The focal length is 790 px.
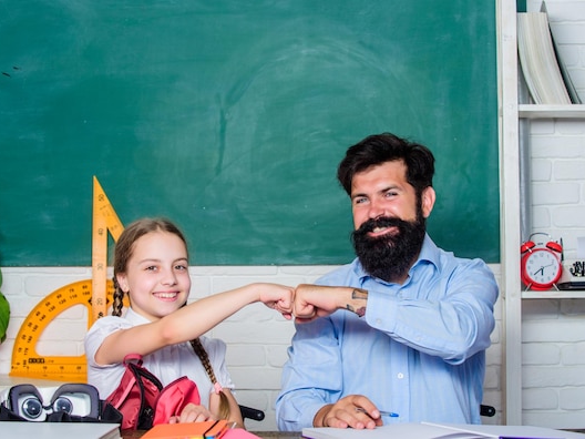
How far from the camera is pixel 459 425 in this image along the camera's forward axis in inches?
51.2

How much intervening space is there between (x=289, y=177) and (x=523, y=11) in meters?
1.05

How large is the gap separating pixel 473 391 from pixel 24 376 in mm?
1620

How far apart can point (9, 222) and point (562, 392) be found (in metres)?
2.08

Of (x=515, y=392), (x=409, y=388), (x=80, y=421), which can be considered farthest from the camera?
(x=515, y=392)

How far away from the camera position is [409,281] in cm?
212

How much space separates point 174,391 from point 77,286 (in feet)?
4.75

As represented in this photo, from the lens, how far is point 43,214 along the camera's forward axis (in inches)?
112

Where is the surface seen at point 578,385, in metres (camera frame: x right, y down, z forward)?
(1.02, 0.59, 2.80)

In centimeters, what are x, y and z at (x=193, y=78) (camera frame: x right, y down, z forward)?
(-36, -52, 287)

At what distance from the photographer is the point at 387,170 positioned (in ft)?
7.00

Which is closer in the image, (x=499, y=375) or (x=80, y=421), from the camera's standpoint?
(x=80, y=421)

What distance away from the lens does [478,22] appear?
2.85 metres

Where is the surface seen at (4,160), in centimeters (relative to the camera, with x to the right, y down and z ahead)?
(-106, -22, 288)

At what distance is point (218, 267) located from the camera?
9.20 feet

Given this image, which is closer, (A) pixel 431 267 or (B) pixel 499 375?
(A) pixel 431 267

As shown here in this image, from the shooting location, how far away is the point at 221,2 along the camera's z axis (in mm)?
2887

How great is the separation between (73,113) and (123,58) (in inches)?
10.8

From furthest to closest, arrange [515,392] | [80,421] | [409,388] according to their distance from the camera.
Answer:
1. [515,392]
2. [409,388]
3. [80,421]

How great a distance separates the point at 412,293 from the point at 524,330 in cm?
89

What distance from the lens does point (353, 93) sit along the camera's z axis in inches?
112

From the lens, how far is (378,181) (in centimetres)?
211
